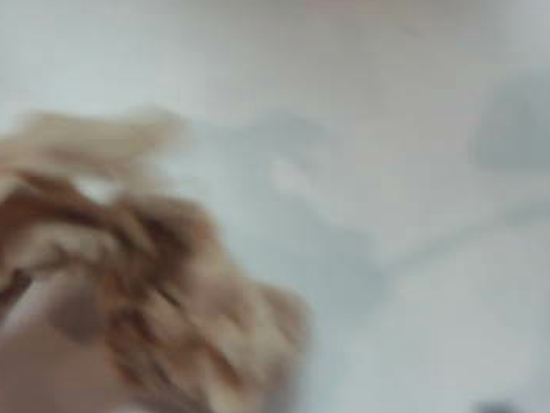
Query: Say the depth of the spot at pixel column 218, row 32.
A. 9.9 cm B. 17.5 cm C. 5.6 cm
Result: B. 17.5 cm
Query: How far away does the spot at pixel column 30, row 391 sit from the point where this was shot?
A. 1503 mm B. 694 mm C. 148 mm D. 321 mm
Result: C. 148 mm
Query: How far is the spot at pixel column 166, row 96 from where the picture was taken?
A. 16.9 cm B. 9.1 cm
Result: A. 16.9 cm
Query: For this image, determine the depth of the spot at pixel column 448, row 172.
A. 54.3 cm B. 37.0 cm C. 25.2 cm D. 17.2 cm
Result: D. 17.2 cm
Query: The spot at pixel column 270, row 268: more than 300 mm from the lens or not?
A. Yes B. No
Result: B. No
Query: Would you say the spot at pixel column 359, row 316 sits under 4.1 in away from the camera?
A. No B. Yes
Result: A. No
